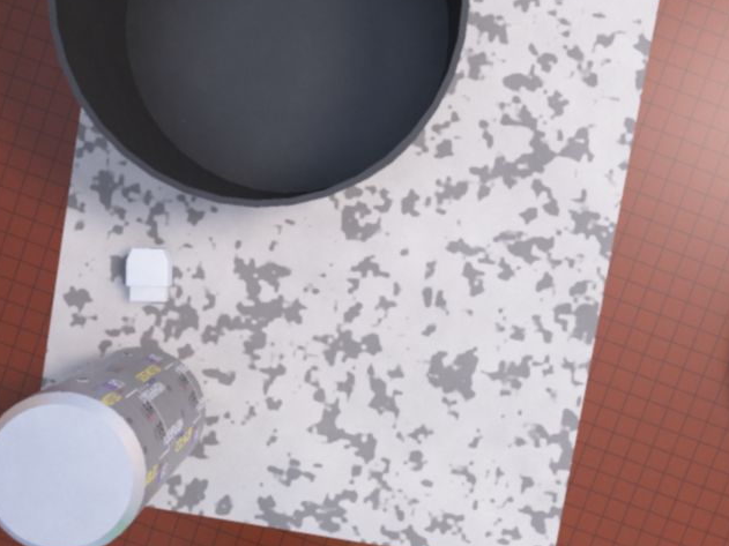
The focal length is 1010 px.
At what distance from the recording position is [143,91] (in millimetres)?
508

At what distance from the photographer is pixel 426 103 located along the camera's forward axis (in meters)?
0.501

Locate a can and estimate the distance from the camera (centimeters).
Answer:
(90,450), 40.3 centimeters

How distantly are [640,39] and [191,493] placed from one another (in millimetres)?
324

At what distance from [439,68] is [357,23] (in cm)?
4.6

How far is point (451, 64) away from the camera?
0.409 m

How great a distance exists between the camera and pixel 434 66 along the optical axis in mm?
499

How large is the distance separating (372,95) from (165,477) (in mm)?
206

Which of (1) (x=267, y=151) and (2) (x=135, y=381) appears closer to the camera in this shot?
(2) (x=135, y=381)

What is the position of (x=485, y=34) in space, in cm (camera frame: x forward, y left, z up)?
(50.1, -6.0, 11.9)

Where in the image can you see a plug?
(149, 274)

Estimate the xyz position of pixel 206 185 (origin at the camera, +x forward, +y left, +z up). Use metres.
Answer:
(0.450, 0.069, 0.039)

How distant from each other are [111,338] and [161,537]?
106 mm

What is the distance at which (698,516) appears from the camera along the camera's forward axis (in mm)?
516

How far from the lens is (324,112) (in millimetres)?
504

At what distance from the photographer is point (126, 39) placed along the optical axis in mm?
506

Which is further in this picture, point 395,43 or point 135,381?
point 395,43

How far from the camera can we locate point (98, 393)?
414 mm
